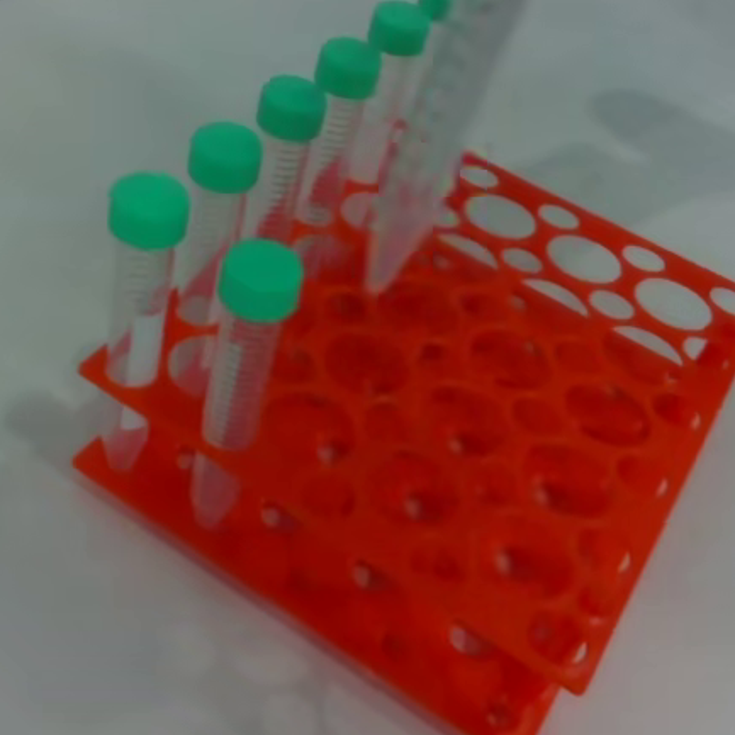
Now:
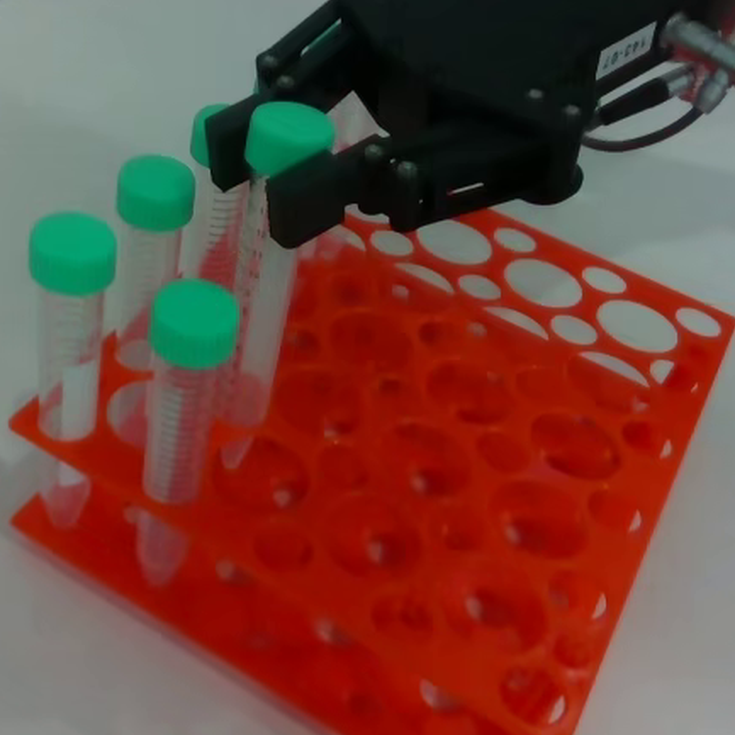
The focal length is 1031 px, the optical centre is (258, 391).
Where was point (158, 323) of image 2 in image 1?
[228, 277]
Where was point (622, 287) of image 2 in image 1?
[660, 266]
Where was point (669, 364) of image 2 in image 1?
[702, 341]
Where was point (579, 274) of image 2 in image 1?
[619, 251]
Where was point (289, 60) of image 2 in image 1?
moved
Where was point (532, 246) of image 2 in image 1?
[575, 223]
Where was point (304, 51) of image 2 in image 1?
moved
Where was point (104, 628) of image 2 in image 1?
[156, 564]
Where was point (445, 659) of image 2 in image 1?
[476, 603]
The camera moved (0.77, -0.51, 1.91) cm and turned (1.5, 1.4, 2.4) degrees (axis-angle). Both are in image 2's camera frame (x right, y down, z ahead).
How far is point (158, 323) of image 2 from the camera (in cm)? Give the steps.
Match in image 1: (228, 277)
Lens distortion: small
Corrected for the turn = (228, 277) rotated by (-1.5, -1.4, -2.4) degrees = (199, 306)
Parallax in x = 199 - 158 = 41 px
Pixels from centre = 199 - 258 = -59 px
Depth = (focal length * move right - pixels from centre * move ahead) / parallax = (1031 * 0.77 - (-59) * 1.91) / 41 = (793.87 - (-112.69)) / 41 = 906.56 / 41 = 22.1 cm
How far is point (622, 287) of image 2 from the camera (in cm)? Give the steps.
Match in image 1: (660, 266)
Lens distortion: small
Corrected for the turn = (660, 266) rotated by (-1.5, -1.4, -2.4) degrees = (625, 278)
Parallax in y = 278 - 287 = -9 px, too small to triangulate
Estimated depth ≈ 38.7 cm
